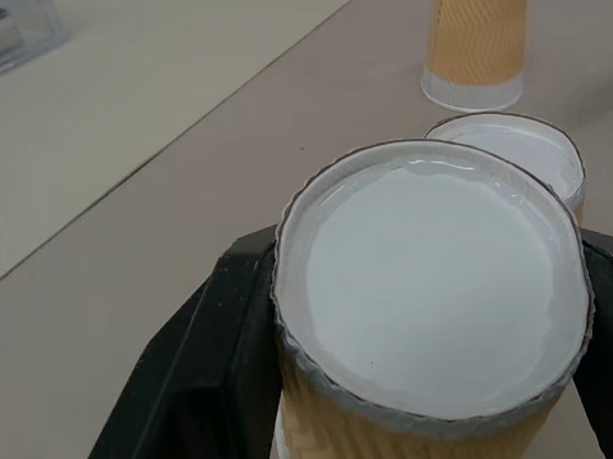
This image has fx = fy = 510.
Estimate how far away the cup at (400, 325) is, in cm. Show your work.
True size: about 4.5 cm
Edge pixels: (278, 329), (590, 320)
Apparent size = sqrt((590 - 278)^2 + (329 - 320)^2) = 312 px
Depth = focal length * true size / apparent size = 510 * 4.5 / 312 = 7.4 cm
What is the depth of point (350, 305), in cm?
7.6
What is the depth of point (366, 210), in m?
0.089
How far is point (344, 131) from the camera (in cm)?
32.8
